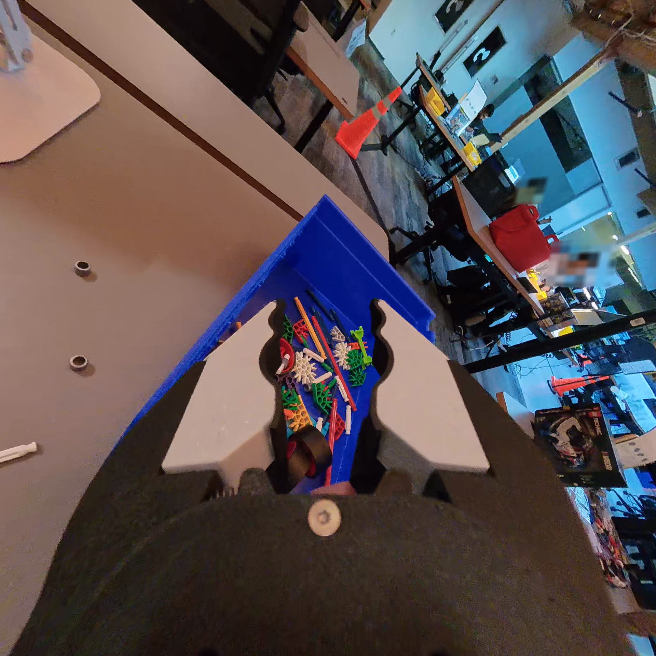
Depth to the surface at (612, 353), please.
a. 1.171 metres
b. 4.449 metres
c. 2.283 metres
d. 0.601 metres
b
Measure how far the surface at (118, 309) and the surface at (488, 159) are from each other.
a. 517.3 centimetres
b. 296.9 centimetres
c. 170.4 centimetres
b
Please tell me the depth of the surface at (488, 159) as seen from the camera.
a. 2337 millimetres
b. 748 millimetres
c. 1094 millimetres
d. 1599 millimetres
a
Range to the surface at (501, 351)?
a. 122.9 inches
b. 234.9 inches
a
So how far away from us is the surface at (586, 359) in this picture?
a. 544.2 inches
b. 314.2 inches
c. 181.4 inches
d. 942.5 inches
c
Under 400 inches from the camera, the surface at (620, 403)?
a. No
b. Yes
b
